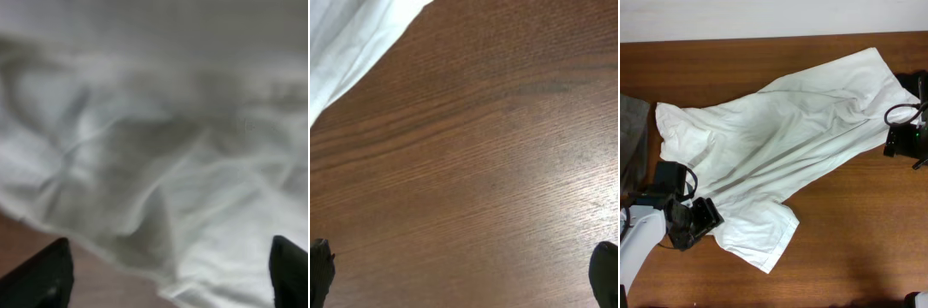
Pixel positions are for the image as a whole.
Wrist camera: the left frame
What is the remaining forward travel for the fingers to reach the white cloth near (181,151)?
The white cloth near (181,151) is 0.019 meters ahead.
